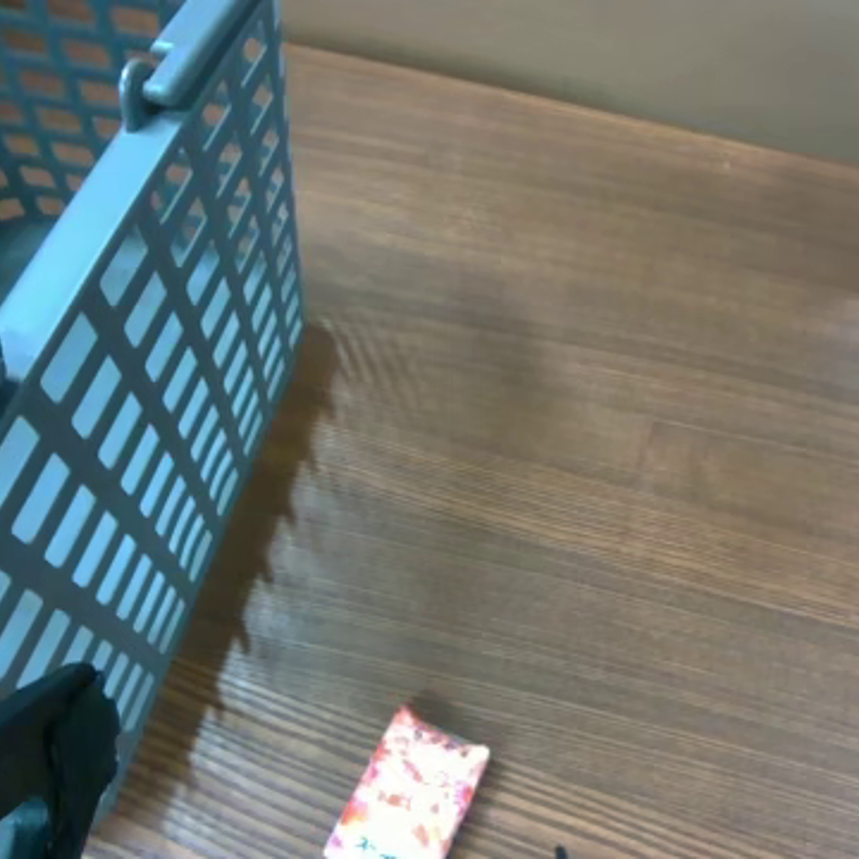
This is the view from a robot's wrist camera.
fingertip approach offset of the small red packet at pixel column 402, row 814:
17cm
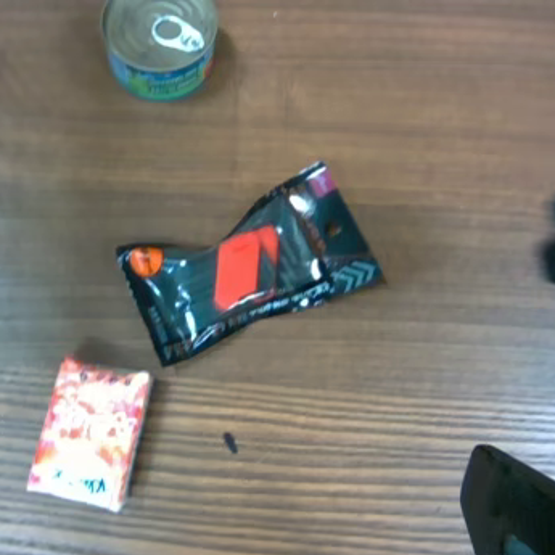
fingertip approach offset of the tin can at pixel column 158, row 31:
30cm
